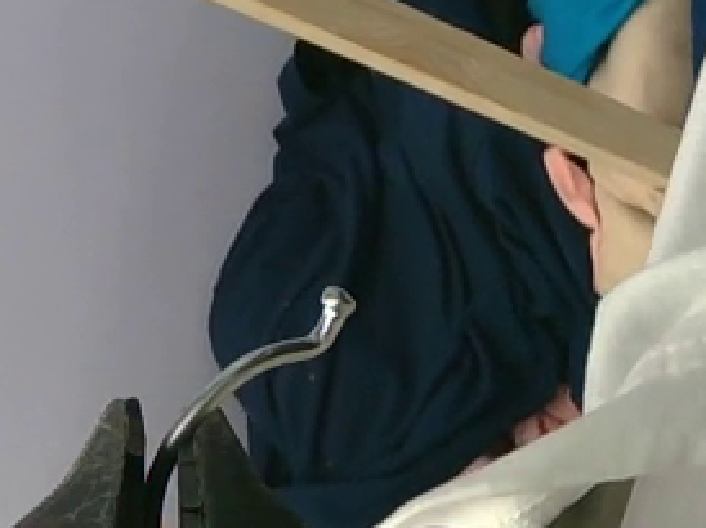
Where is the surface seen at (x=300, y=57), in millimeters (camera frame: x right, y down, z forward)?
(-39, -144, 717)

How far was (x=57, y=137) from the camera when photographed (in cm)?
67.9

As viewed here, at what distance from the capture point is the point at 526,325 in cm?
55.5

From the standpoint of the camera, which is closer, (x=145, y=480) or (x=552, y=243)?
(x=145, y=480)

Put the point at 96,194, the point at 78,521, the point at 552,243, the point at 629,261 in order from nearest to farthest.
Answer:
the point at 78,521, the point at 629,261, the point at 552,243, the point at 96,194

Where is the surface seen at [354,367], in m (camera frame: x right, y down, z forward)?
(-0.001, 0.062, 0.616)

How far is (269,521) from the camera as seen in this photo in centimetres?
10.1

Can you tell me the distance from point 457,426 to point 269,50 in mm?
351

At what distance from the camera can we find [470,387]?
56.8 cm

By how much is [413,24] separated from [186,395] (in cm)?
39.6

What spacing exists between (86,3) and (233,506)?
0.658 m

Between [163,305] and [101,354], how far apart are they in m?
0.057

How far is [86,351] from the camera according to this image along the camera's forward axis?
2.199ft

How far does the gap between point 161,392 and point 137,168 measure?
0.523 feet

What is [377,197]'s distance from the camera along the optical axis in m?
0.678

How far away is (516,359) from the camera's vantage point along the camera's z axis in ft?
1.852

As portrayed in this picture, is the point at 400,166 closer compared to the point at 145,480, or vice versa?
the point at 145,480

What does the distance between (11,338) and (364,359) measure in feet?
0.766

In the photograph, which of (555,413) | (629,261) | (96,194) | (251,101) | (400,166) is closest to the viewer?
(629,261)

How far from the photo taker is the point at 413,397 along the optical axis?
58.7 cm

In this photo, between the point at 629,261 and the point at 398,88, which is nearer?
the point at 629,261

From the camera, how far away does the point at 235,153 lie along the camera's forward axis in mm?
747

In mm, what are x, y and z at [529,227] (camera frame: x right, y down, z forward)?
(85, -17, 518)
